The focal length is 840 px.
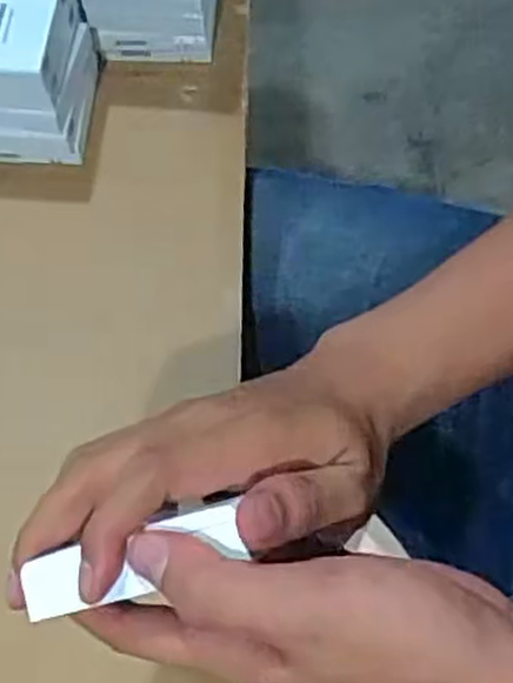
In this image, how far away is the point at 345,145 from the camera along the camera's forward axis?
1.528 m

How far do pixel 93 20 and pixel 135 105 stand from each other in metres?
0.068

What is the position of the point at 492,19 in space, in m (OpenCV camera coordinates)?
(0.469, -0.645, 1.665)

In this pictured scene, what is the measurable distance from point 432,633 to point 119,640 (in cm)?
11.9

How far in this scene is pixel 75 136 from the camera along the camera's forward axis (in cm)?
57.3

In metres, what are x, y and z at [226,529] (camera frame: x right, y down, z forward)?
(-0.011, 0.061, 0.284)

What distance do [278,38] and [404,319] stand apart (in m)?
1.332

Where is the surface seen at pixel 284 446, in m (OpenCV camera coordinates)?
(0.009, 0.037, 0.314)

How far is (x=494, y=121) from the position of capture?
4.965 ft

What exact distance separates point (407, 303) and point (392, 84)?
1.287 meters

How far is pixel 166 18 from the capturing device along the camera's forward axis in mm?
578

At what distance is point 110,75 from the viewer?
0.619m

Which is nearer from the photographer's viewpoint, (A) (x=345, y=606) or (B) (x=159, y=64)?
(A) (x=345, y=606)

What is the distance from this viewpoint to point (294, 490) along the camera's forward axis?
0.296 meters

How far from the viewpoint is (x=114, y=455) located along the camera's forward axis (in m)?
0.315

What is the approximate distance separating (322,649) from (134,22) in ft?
1.509

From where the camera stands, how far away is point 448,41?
5.376ft

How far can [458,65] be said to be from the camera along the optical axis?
5.324ft

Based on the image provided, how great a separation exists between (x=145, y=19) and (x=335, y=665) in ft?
1.512
